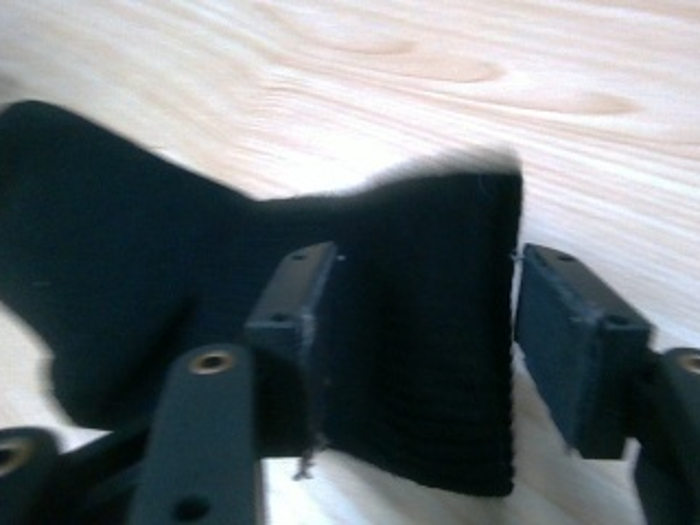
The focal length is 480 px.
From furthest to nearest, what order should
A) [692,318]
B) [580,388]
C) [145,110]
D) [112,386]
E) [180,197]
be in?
1. [145,110]
2. [180,197]
3. [112,386]
4. [692,318]
5. [580,388]

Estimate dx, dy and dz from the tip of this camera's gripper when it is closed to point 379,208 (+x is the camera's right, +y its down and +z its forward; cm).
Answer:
(-0.7, -2.5, 3.0)

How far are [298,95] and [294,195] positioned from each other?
0.179 feet

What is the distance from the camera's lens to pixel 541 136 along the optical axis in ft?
0.52

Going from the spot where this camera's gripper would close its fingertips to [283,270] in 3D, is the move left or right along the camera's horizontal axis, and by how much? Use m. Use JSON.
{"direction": "left", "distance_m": 0.028}

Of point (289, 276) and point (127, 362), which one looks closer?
point (289, 276)

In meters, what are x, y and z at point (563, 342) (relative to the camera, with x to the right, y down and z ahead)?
(0.036, 0.013, 0.077)

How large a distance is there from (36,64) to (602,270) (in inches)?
12.02

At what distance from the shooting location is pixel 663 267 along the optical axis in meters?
0.12

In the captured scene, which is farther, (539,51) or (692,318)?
(539,51)

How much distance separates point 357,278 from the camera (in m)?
0.13

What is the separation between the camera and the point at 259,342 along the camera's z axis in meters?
0.07

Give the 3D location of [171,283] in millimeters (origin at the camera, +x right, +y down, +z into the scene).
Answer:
(-60, 7, 166)

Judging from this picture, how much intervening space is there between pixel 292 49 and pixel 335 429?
178mm

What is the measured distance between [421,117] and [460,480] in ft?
0.42

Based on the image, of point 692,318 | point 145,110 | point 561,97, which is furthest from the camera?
point 145,110

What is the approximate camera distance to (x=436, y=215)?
12.0 centimetres

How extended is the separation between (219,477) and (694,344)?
4.68 inches

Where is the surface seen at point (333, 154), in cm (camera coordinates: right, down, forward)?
(-0.6, -4.1, 17.9)

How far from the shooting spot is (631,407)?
0.229 ft

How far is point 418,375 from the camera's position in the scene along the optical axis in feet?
0.35

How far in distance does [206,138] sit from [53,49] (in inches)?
5.78

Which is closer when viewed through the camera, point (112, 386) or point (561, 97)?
point (112, 386)

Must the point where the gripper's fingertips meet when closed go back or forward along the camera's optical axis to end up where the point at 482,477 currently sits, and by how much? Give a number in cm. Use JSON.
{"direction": "back", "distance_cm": 1.9}

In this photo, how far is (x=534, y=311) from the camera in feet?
0.29

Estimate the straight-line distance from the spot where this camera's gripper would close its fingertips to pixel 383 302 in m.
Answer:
0.01

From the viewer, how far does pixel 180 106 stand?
0.720ft
